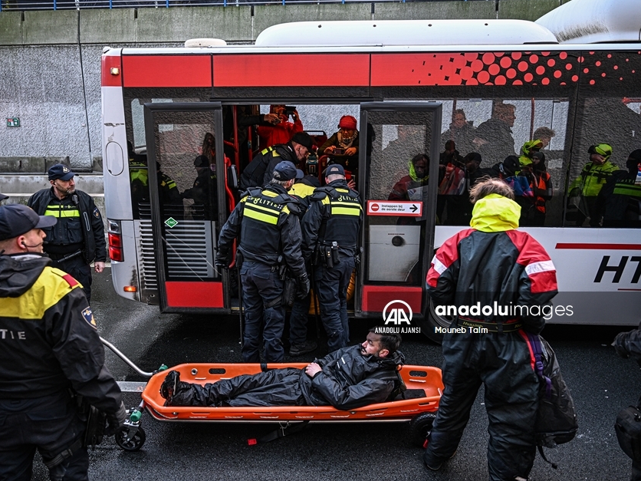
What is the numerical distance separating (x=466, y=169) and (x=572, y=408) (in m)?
2.48

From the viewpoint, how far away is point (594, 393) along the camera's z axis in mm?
4723

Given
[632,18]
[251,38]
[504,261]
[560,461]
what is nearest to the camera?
[504,261]

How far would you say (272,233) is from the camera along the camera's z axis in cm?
464

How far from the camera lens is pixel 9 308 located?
8.16 ft

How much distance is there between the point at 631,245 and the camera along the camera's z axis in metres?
5.11

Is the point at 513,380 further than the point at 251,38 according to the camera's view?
No

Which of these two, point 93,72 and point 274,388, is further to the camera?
point 93,72

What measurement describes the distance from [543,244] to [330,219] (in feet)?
6.59

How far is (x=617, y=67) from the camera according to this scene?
4.81m

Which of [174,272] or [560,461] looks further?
[174,272]

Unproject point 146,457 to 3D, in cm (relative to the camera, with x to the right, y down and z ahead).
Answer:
(-121, 150, 380)

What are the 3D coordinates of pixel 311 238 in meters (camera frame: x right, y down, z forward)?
(-0.08, -0.01, 4.91)

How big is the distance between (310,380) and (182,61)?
3.11 meters

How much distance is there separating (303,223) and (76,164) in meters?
12.8

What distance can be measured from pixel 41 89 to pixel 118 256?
481 inches

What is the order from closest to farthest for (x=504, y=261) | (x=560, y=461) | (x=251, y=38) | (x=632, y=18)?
(x=504, y=261) < (x=560, y=461) < (x=632, y=18) < (x=251, y=38)

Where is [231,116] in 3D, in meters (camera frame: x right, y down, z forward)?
(-1.00, -1.38, 6.09)

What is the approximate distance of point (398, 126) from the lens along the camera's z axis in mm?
5018

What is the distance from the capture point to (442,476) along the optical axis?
367 centimetres

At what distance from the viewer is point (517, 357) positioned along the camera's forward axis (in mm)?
3093

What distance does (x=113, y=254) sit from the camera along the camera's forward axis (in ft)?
18.1

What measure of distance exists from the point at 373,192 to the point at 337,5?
1120 cm
